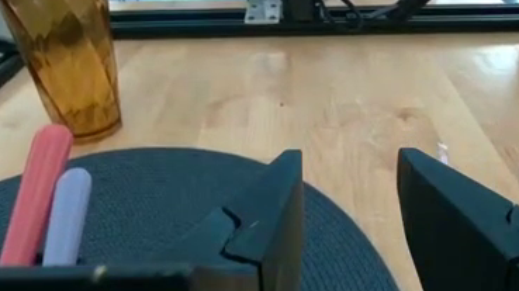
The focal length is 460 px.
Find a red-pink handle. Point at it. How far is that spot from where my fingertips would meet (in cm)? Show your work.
Where the fingertips would meet: at (347, 164), depth: about 11.0 cm
Red-pink handle: at (52, 142), depth: about 23.9 cm
Forward = object depth - fingertip depth = 23.9 - 11.0 = 12.9 cm
Right of the fingertips: about -14.3 cm
Down from the fingertips: about 1.1 cm
Straight-line distance = sqrt(forward^2 + right^2 + down^2) = sqrt(12.9^2 + (-14.3)^2 + 1.1^2) = 19.3 cm
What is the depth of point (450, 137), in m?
0.443
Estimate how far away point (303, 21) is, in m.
0.667
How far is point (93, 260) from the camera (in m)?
0.311
